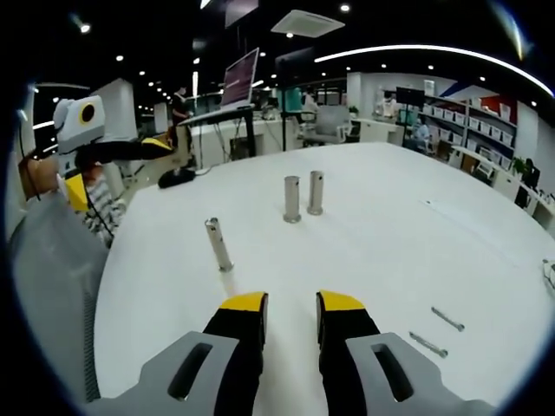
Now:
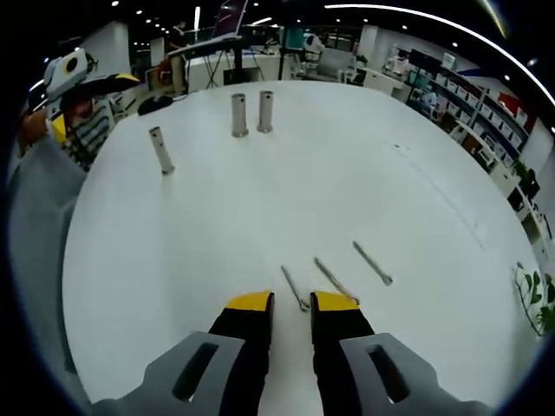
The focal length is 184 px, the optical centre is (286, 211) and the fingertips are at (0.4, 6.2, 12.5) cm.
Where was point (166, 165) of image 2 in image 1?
[224, 262]
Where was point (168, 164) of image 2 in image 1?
[227, 260]
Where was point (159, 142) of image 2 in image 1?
[218, 237]
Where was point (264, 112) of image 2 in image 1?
[316, 194]
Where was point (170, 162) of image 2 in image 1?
[228, 259]
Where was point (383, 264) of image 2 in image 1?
[449, 314]
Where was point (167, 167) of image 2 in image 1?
[226, 264]
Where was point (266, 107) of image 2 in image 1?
[318, 189]
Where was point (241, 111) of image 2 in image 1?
[295, 194]
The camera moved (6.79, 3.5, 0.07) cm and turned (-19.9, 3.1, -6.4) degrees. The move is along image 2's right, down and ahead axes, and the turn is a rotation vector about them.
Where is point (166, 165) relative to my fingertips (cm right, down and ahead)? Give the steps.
In image 1: (224, 262)
Lens distortion: too large to triangulate
Estimated depth ≈ 18.3 cm
Right of the camera ≈ -14.6 cm
Down from the camera ≈ -5.6 cm
Offset = (right, down, depth) − fingertips = (-14.6, -5.6, 18.3) − (0.4, 6.2, 12.5) = (-15.0, -11.8, 5.8) cm
Would closing now pinch that exact spot? no
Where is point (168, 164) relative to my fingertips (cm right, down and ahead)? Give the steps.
In image 1: (227, 260)
Lens distortion: too large to triangulate
Estimated depth ≈ 18.4 cm
Right of the camera ≈ -14.3 cm
Down from the camera ≈ -5.8 cm
Offset = (right, down, depth) − fingertips = (-14.3, -5.8, 18.4) − (0.4, 6.2, 12.5) = (-14.7, -12.0, 5.9) cm
Would closing now pinch that exact spot? no
